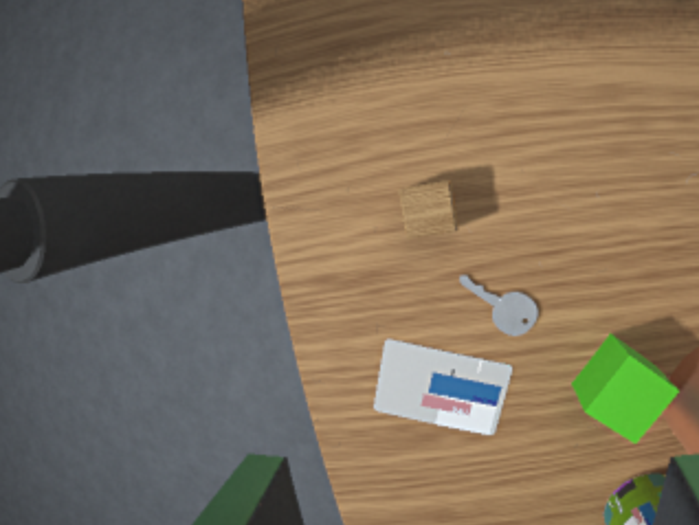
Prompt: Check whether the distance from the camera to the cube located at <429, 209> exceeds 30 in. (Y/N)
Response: N

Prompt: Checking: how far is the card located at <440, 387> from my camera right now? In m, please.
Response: Close to 0.313 m.

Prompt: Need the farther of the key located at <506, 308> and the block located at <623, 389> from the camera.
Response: The farther one is the key.

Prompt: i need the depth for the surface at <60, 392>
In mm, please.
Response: Approximately 1573 mm.

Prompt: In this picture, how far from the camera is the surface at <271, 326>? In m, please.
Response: 1.300 m from the camera.

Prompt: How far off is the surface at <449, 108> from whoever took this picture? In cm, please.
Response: Roughly 28.5 cm.

